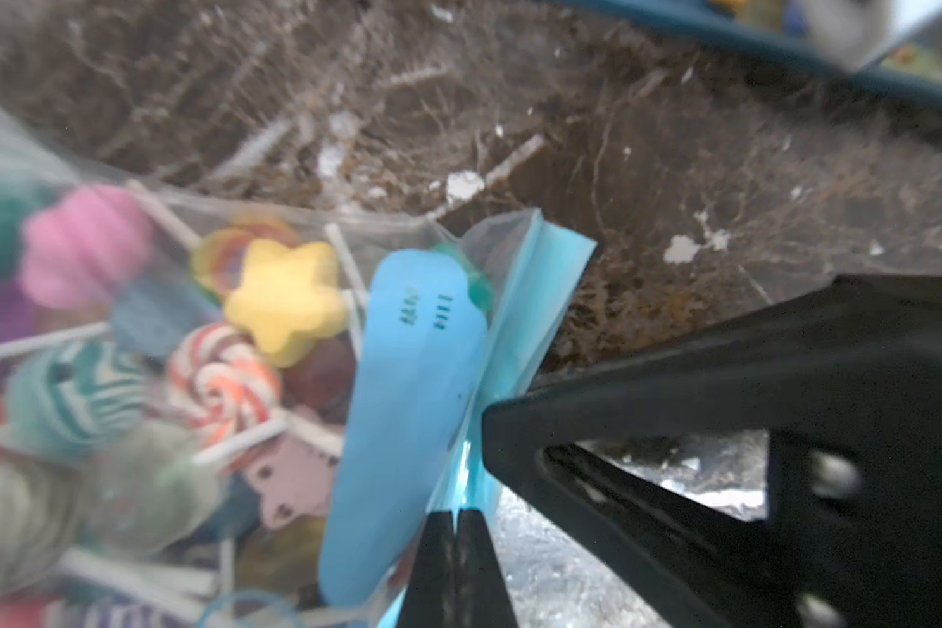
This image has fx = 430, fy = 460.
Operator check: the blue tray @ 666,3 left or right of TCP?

right

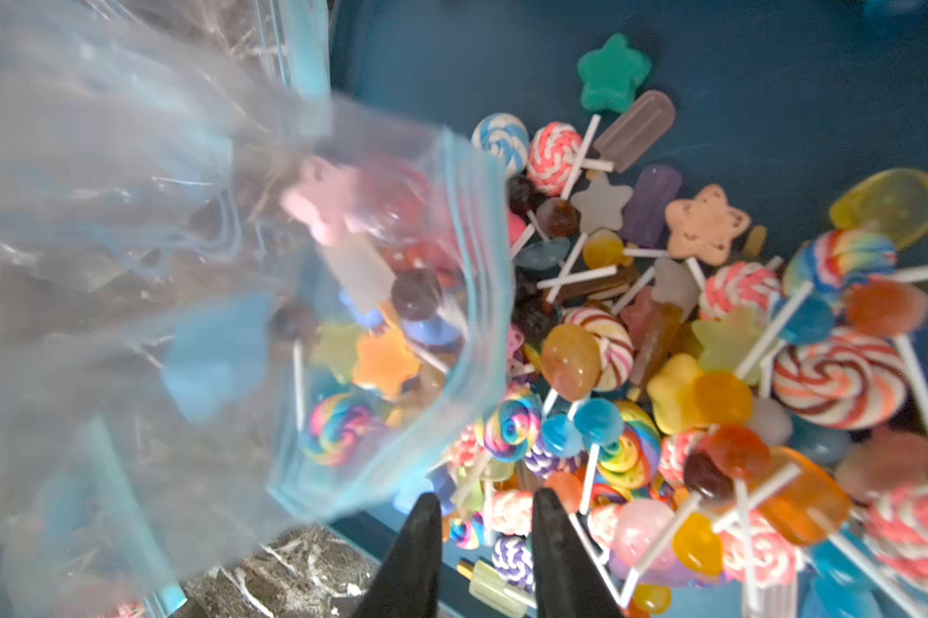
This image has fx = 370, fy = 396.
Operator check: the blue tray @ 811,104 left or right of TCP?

right

